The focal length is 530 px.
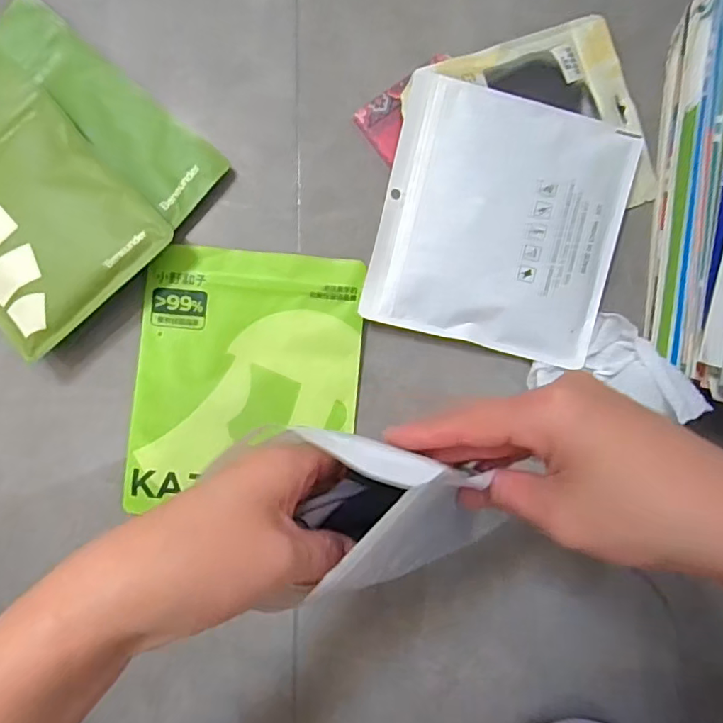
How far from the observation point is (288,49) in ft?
1.431

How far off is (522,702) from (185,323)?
405 mm

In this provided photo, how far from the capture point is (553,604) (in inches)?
17.16

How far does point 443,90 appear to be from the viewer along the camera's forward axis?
0.402 m

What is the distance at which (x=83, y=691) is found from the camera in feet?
0.582

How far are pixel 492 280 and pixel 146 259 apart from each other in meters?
0.260

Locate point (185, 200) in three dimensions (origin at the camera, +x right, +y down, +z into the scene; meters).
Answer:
(-0.138, -0.126, 0.416)

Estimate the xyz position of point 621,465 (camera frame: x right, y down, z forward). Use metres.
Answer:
(0.093, 0.037, 0.190)

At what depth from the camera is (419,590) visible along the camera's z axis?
414mm

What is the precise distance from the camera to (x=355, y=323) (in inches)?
16.38

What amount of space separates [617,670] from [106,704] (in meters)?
0.412

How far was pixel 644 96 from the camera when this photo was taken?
1.497ft

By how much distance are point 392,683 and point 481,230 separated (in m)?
0.362

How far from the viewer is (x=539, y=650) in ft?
1.420

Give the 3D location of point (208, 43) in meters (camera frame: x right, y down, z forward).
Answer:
(-0.126, -0.261, 0.436)

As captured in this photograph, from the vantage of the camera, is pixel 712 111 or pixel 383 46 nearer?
pixel 712 111

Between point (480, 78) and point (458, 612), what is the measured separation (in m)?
0.413

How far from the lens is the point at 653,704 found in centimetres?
43.8
